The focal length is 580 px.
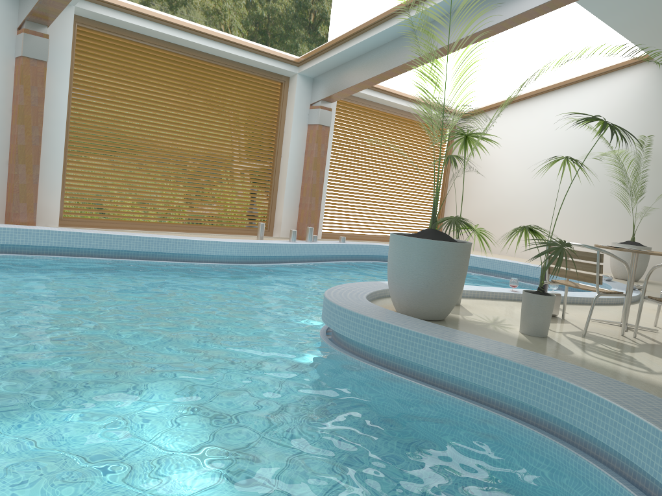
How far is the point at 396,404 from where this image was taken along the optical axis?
10.8 feet

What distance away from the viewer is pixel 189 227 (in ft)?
32.0

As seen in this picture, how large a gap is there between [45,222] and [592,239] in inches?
400

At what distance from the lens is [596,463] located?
9.11ft

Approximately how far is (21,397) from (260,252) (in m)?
5.94

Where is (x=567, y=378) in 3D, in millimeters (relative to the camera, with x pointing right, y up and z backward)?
(1237, -682, -3009)

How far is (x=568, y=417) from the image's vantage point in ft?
9.64

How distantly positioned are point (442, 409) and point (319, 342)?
4.61 feet

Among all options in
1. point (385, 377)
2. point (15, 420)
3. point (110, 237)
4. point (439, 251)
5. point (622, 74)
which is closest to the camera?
point (15, 420)

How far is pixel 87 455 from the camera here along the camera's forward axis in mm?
2301

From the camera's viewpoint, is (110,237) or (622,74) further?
(622,74)

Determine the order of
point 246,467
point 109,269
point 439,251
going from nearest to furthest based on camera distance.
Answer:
point 246,467 → point 439,251 → point 109,269

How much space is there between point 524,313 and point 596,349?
0.56 metres

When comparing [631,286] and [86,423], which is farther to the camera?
[631,286]

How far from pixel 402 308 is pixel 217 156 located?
21.6 ft

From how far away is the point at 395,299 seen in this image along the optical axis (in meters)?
4.59

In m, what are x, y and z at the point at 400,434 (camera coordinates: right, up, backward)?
(0.35, -0.93, -2.88)

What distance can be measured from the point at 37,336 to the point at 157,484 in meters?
2.14

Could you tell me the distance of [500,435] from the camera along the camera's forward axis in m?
3.01

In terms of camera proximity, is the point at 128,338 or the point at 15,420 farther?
the point at 128,338

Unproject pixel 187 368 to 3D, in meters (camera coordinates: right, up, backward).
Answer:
(-0.87, -0.74, -3.51)

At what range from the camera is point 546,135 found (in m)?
12.7

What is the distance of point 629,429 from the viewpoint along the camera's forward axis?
2.57 metres
